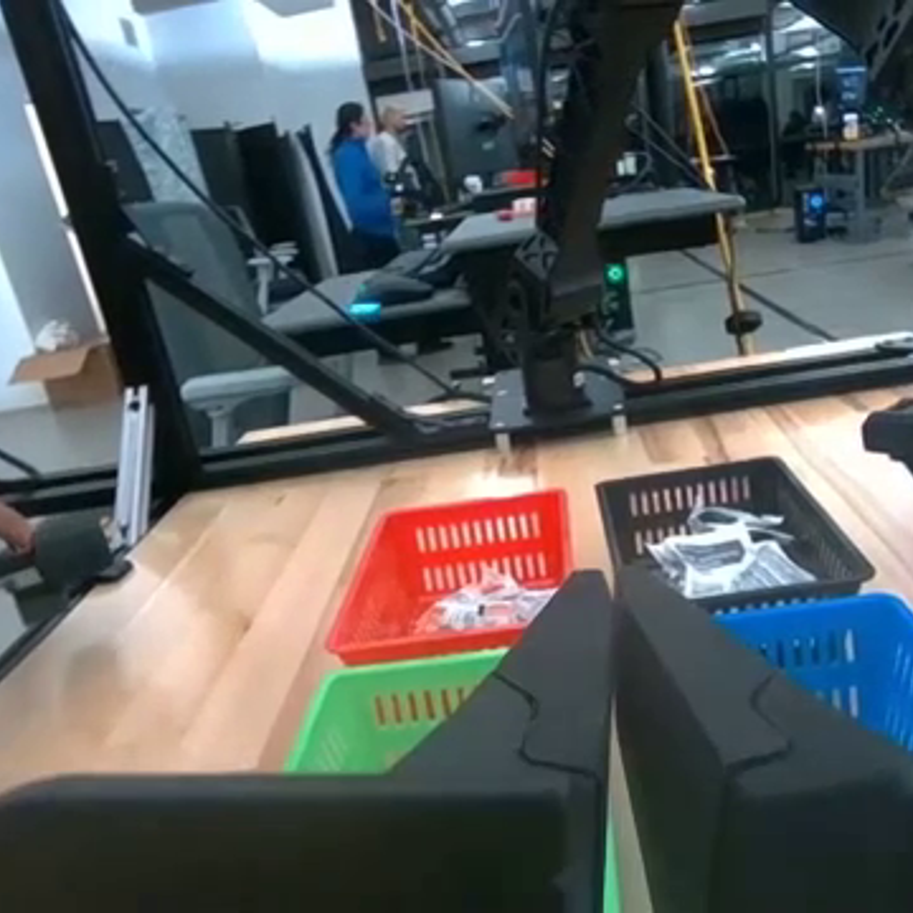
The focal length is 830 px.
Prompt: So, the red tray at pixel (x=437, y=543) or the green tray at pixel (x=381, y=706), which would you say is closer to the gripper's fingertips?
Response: the green tray

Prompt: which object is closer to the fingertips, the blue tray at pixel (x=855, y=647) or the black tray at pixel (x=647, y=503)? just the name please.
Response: the blue tray

